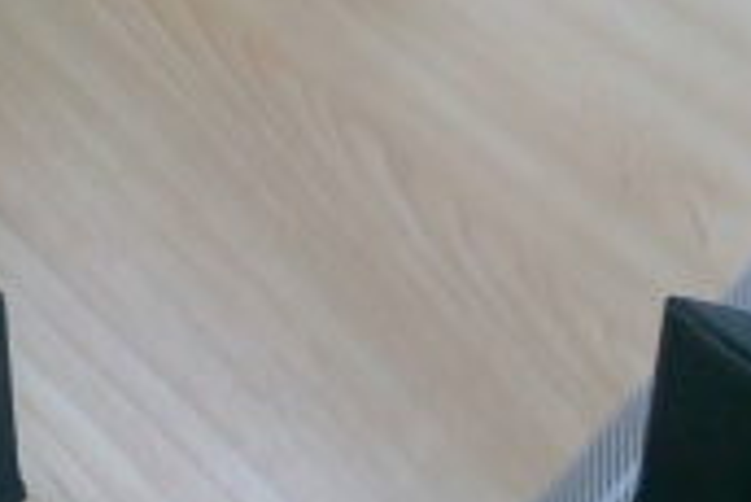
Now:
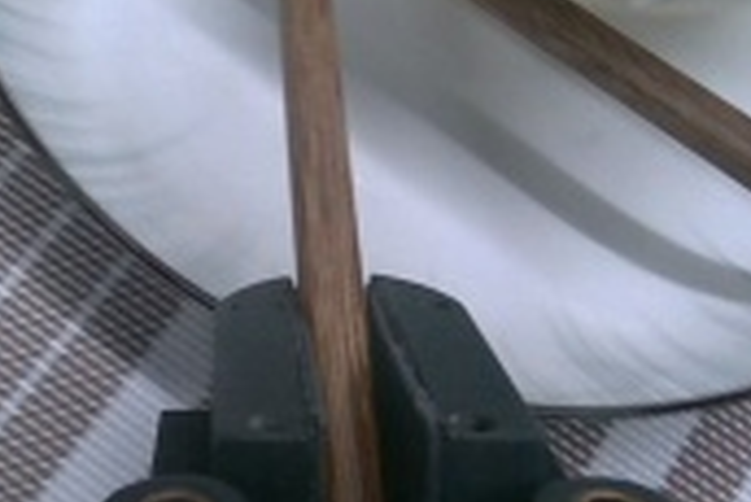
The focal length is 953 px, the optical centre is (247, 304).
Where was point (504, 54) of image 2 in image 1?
out of view
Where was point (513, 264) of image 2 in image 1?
out of view
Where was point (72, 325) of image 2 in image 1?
out of view
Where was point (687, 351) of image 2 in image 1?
out of view
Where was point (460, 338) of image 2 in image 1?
on the gripper
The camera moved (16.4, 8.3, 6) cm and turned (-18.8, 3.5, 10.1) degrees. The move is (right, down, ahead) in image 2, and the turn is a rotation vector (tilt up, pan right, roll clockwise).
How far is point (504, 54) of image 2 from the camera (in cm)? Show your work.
In image 1: out of view, so can't triangulate
Estimated depth: about 16.3 cm
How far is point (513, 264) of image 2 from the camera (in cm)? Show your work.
In image 1: out of view, so can't triangulate
Estimated depth: about 15.2 cm
